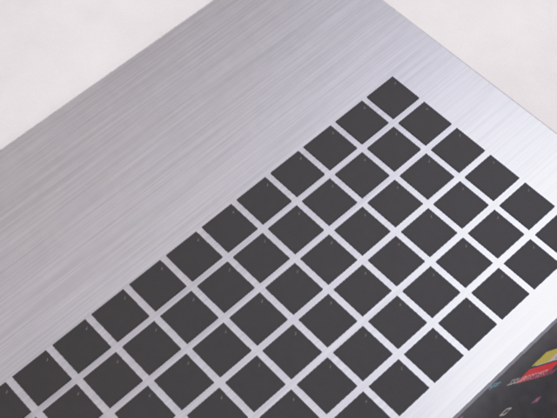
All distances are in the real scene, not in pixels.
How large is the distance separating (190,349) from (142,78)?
13.3 centimetres

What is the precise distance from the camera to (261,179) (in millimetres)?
481

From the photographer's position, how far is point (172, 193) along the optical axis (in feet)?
1.574

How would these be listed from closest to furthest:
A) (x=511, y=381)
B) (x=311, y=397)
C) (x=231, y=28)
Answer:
(x=511, y=381)
(x=311, y=397)
(x=231, y=28)

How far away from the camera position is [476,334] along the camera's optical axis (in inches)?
17.46

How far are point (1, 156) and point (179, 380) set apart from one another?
130 millimetres

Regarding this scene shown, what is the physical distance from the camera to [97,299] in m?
0.455

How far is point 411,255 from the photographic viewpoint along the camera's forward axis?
1.515 ft

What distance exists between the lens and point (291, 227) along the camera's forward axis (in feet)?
1.539

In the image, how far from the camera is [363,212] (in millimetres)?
472

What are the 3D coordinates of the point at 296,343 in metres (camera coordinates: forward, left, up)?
(0.443, -0.007, -0.051)

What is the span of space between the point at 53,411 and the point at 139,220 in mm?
87

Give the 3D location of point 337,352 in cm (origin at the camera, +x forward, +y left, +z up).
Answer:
(44.1, -2.2, -5.4)

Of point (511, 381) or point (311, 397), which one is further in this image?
point (311, 397)

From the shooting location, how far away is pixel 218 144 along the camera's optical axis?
1.614 ft

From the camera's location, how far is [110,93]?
507 mm

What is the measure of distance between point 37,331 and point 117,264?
41 mm

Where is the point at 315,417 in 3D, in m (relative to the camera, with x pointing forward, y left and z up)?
(0.427, -0.014, -0.077)

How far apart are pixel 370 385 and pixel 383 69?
0.150 meters

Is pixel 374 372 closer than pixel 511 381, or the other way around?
pixel 511 381

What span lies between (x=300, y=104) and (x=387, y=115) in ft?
0.124

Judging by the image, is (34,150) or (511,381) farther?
(34,150)

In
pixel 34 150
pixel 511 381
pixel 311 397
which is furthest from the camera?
pixel 34 150
